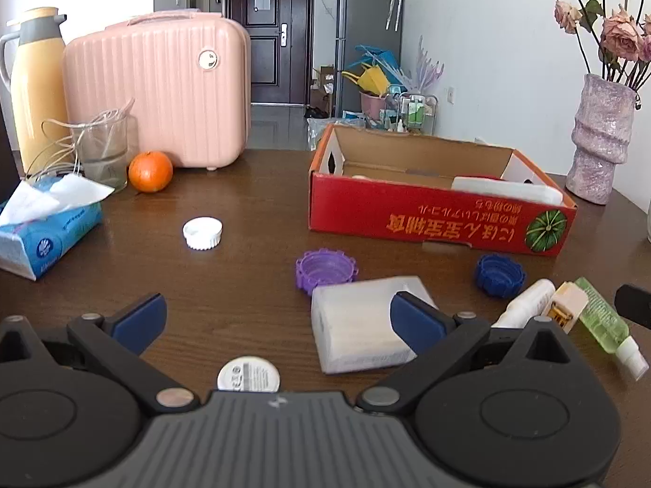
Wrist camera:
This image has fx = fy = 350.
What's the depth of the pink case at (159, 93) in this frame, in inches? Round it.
19

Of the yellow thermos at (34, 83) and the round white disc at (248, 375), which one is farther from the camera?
yellow thermos

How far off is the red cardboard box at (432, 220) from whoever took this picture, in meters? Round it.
0.35

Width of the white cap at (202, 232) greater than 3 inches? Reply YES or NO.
NO

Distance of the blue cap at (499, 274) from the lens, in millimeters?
292

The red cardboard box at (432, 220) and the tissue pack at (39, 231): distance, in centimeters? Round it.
41

